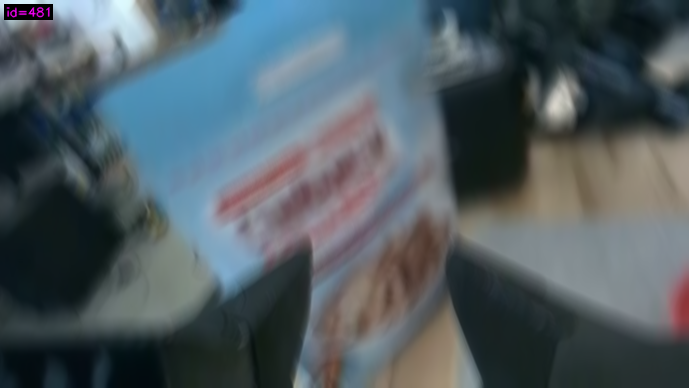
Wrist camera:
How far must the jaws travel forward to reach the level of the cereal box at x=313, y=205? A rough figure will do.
~10 cm
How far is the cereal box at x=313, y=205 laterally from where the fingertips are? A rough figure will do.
3 cm left
